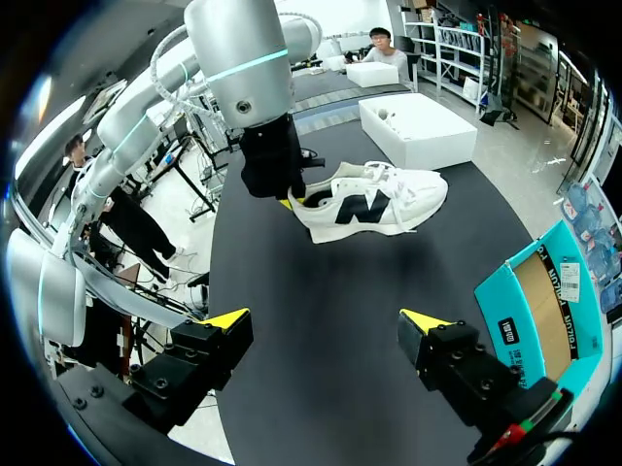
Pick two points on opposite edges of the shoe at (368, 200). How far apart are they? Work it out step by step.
Actual span ≈ 11.5 cm
Endpoints: (365, 165), (372, 230)
Span in pixels = √((372 - 365)² + (230 - 165)²) = 65 px
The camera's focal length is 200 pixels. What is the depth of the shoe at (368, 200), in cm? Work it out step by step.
Depth = focal length · actual span / span in pixels = 200 · 11.5 / 65 = 35.4 cm
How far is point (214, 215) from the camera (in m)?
1.96
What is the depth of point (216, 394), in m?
0.36
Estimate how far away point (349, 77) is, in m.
1.32
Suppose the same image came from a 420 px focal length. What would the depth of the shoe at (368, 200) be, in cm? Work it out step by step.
Depth = focal length · actual span / span in pixels = 420 · 11.5 / 65 = 74.3 cm
